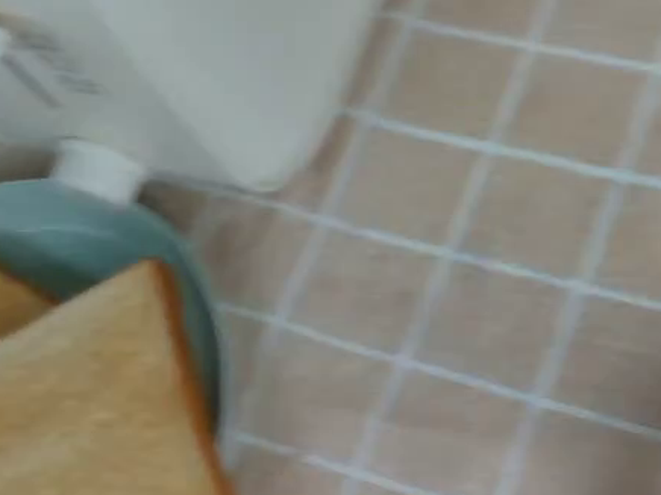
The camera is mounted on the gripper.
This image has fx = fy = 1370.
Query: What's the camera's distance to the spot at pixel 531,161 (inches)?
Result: 18.4
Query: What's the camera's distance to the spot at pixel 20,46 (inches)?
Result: 14.7
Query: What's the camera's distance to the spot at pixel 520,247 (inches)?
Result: 18.1
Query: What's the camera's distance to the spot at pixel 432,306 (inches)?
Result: 18.3
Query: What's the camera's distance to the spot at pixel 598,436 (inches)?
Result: 16.9
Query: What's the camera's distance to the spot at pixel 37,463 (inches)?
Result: 17.6
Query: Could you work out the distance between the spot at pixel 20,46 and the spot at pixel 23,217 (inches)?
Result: 5.4
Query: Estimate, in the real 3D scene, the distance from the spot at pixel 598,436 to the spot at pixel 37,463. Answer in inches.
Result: 6.9
